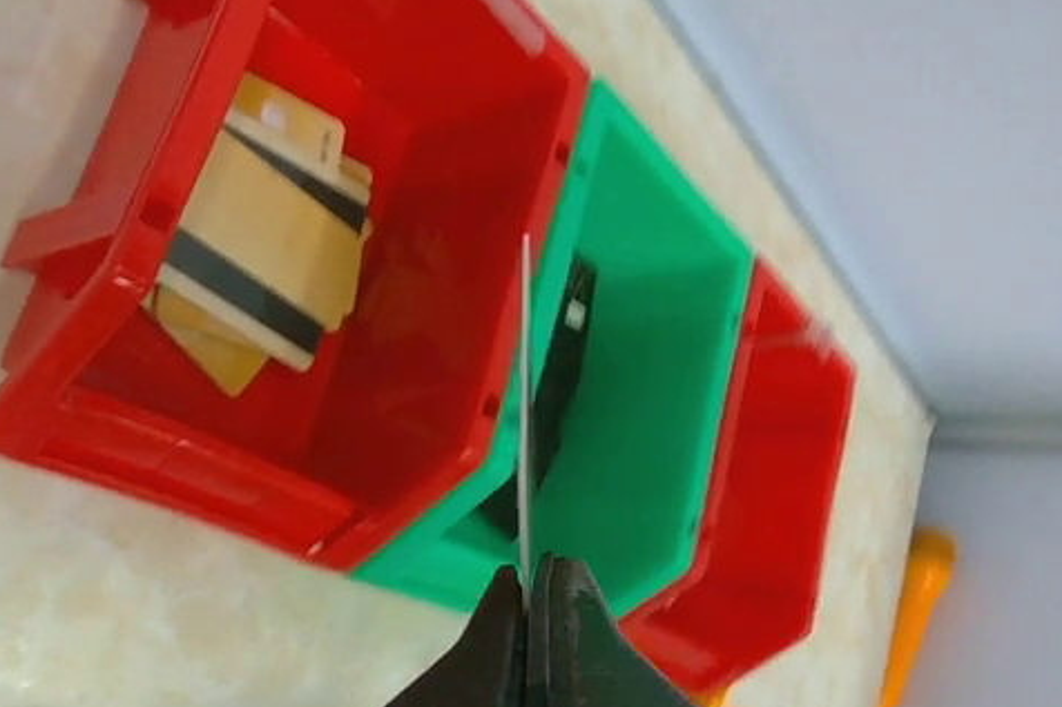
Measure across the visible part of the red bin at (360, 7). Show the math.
Actual size ≈ 12.3 cm
Edges: (96, 144), (516, 287)
Size in the image = √((516 - 96)² + (287 - 144)²) = 444 px
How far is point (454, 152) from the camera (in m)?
0.34
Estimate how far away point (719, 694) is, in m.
0.51
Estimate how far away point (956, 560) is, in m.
0.81
